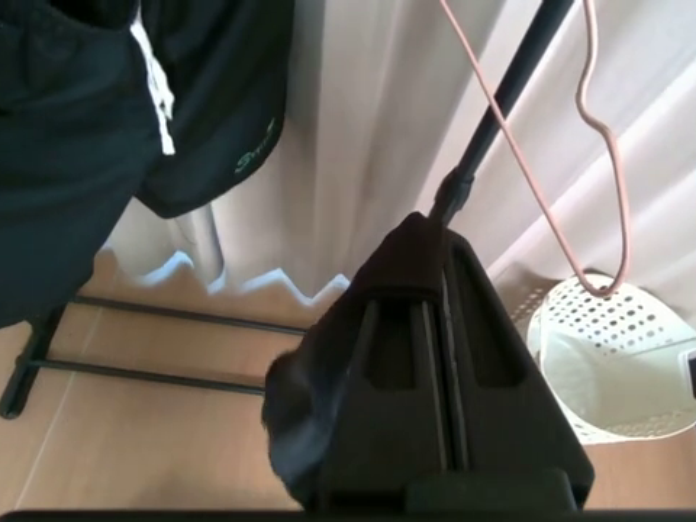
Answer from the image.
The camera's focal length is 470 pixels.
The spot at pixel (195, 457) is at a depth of 111.4 centimetres.
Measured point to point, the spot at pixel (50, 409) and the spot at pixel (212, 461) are 38.7 centimetres apart.
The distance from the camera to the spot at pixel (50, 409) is 113.6 centimetres.
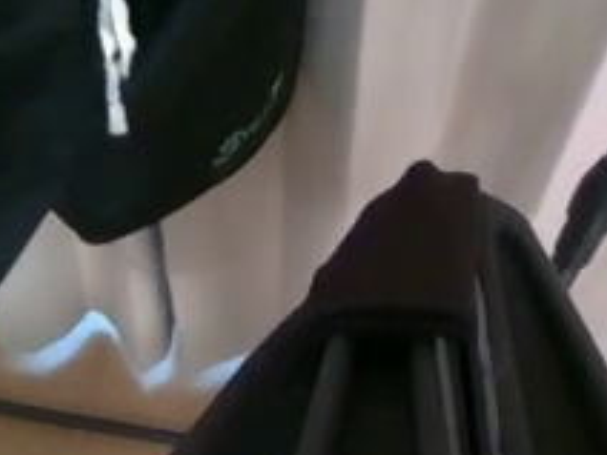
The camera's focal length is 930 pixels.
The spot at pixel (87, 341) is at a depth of 143.1 centimetres.
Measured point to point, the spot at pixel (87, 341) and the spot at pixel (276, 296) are 35.5 centimetres apart.
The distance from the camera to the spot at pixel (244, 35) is 66.0 centimetres.
